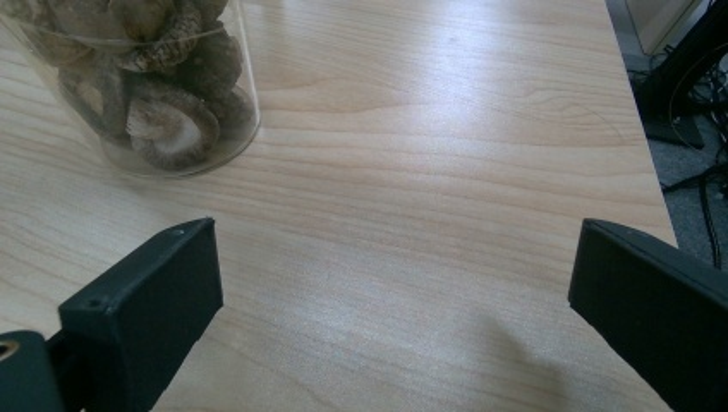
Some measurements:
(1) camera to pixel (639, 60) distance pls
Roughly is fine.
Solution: 55 inches
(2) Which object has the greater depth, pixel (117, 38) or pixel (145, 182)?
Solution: Pixel (145, 182)
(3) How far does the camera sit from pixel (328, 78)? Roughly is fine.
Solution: 7 inches
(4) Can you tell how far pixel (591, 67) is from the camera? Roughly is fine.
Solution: 8 inches
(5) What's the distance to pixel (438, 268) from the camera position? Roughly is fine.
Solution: 5 inches
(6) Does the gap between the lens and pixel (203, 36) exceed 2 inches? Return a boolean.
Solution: True
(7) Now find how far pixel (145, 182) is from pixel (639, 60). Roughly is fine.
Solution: 70 inches
